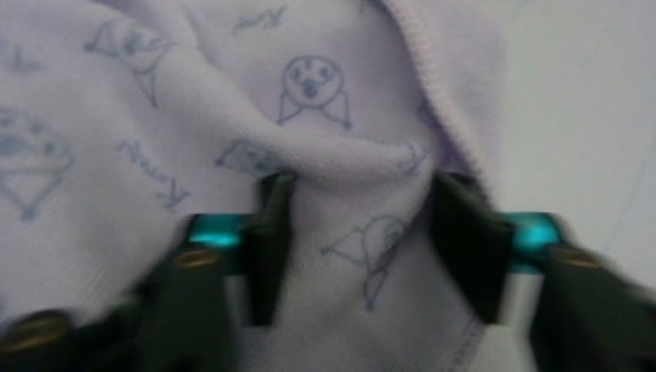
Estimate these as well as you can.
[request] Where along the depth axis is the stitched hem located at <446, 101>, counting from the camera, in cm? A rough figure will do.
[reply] Approx. 12 centimeters
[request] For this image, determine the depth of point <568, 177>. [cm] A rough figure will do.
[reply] Approx. 12 centimeters
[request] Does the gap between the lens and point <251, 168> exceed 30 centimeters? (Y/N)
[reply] N
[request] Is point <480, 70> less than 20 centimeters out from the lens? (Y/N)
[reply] Y
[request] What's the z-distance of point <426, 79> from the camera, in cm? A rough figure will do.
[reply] Approx. 13 centimeters
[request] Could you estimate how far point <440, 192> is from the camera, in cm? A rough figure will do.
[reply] Approx. 10 centimeters
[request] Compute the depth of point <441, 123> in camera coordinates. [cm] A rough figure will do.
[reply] Approx. 12 centimeters
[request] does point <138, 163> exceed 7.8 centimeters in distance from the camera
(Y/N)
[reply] Y
